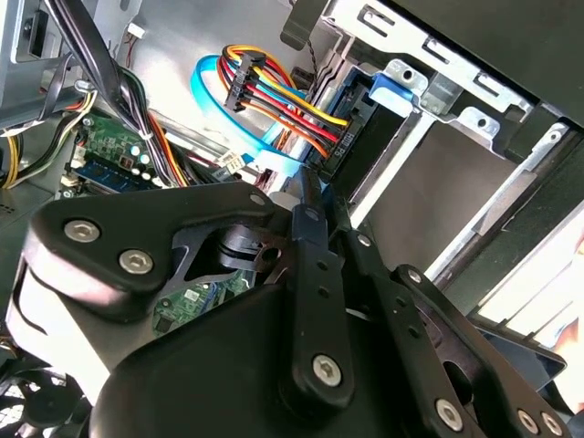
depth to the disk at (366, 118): 15 cm
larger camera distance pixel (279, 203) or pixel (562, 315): pixel (562, 315)
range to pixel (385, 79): 14 cm
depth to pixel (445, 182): 22 cm
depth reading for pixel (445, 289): 16 cm
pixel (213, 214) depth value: 9 cm
